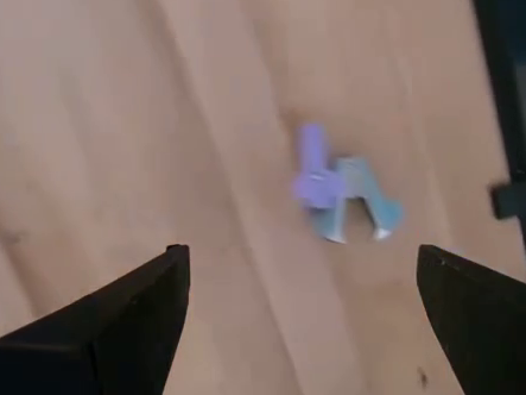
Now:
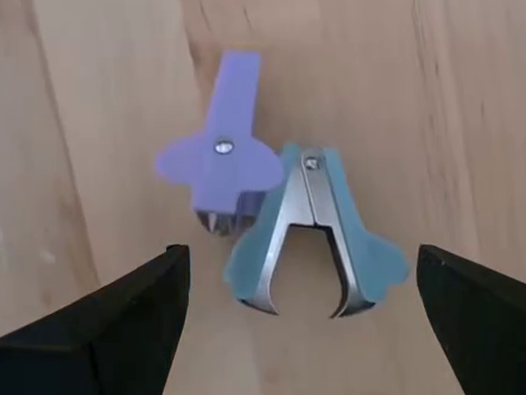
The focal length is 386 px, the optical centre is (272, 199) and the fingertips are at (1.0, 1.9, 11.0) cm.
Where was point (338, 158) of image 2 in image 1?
[364, 161]
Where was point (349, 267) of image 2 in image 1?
[376, 215]
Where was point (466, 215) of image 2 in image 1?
[431, 179]
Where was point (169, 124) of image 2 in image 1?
[274, 156]
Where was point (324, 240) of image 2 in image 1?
[355, 202]
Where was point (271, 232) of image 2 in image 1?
[337, 205]
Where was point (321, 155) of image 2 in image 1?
[355, 162]
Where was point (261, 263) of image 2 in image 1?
[335, 220]
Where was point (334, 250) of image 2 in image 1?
[365, 207]
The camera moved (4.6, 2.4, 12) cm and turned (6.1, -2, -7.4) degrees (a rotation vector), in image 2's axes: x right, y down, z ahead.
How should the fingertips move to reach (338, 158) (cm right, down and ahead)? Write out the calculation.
In image 1: (364, 161)
Lens distortion: small
Without the rotation = (364, 161) rotated by (-6.1, 2, 7.4) degrees = (380, 215)
Parallax in y = 215 - 158 = 57 px
Pixels from centre = 215 - 199 = 16 px
Depth = (focal length · move down - pixels from centre · move ahead) / parallax = (386 · 2.4 - 16 · 12) / 57 = (926.4 - 192) / 57 = 734.4 / 57 = 12.9 cm
Right of the camera = (x - centre x) · depth / focal length = (338 - 272) · 12.9 / 386 = 2.2 cm
Down from the camera = (y - centre y) · depth / focal length = (158 - 199) · 12.9 / 386 = -1.4 cm
Offset = (right, down, depth) - fingertips = (2.2, -1.4, 12.9) - (1.0, 1.9, 11.0) = (1.2, -3.3, 1.9) cm
Between the fingers? no
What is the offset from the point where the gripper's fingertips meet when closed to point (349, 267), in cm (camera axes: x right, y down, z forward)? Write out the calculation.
In image 1: (376, 215)
Lens distortion: small
Without the rotation = (376, 215) rotated by (-6.1, 2, 7.4) degrees = (386, 271)
Parallax in x = 386 - 349 = 37 px
Pixels from centre = 386 - 272 = 114 px
Depth = (focal length · move right - pixels from centre · move ahead) / parallax = (386 · 4.6 - 114 · 12) / 37 = (1775.6 - 1368) / 37 = 407.6 / 37 = 11.0 cm
Right of the camera = (x - centre x) · depth / focal length = (349 - 272) · 11.0 / 386 = 2.2 cm
Down from the camera = (y - centre y) · depth / focal length = (267 - 199) · 11.0 / 386 = 1.9 cm
Offset = (right, down, depth) - fingertips = (2.2, 1.9, 11.0) - (1.0, 1.9, 11.0) = (1.2, 0.0, 0.0) cm
Between the fingers? yes
